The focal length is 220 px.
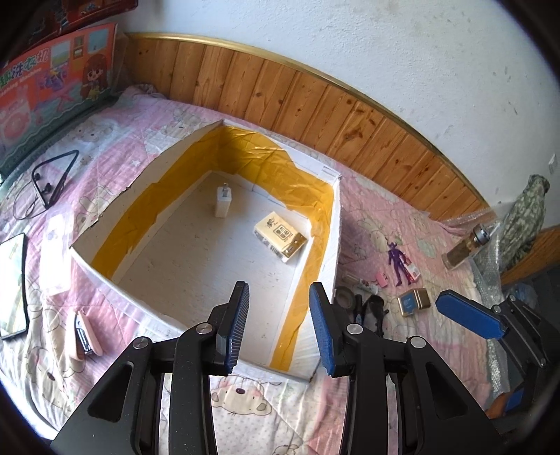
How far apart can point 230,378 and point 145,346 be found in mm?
187

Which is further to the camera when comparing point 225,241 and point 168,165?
point 225,241

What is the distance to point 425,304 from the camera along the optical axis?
32.3 centimetres

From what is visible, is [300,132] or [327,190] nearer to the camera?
[327,190]

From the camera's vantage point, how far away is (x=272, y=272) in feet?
1.005

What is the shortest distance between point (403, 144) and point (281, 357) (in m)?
0.620

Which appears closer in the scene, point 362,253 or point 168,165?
point 168,165

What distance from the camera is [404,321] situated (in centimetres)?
34.2

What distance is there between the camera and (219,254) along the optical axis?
0.293 meters

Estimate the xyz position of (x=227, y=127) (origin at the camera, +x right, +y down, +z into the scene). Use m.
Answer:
(-0.080, -0.167, 0.311)

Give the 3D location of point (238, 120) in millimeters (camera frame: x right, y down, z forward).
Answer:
(-108, -309, 536)

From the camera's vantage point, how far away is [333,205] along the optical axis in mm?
296

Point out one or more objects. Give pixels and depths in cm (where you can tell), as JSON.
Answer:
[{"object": "pink stapler", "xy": [86, 336]}, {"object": "metal cap", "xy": [481, 234]}, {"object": "white plug-in charger block", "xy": [223, 205], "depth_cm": 31.1}, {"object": "colourful toy washing-machine carton", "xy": [53, 77]}, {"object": "pink cartoon-print quilt", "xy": [116, 168], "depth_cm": 30.7}, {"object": "dark-screened phone", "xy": [14, 284]}]

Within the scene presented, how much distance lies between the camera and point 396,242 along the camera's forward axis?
479 mm

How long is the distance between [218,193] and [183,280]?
0.135m

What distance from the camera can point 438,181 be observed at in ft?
1.856

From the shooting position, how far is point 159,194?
24.3cm

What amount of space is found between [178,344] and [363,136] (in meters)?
0.628
